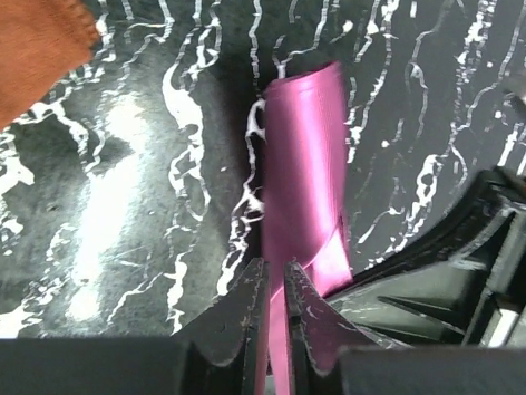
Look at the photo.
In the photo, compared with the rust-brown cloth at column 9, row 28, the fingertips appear lower.
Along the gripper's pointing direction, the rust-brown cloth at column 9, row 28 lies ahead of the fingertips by 8.2 centimetres.
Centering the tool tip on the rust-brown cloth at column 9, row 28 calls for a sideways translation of 10.7 centimetres left.
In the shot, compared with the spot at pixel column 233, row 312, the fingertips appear higher.
